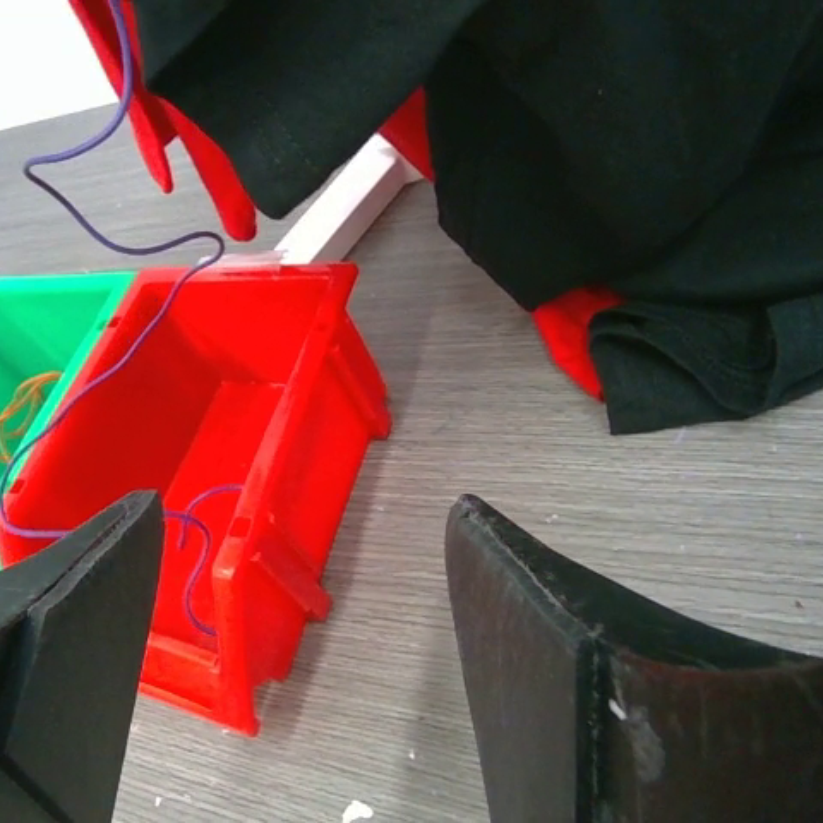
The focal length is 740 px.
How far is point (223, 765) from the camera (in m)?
0.29
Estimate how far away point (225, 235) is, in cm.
49.3
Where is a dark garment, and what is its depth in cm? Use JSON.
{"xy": [623, 120], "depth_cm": 20.4}
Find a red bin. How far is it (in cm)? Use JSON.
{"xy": [239, 412], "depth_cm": 39.0}
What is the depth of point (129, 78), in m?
0.28
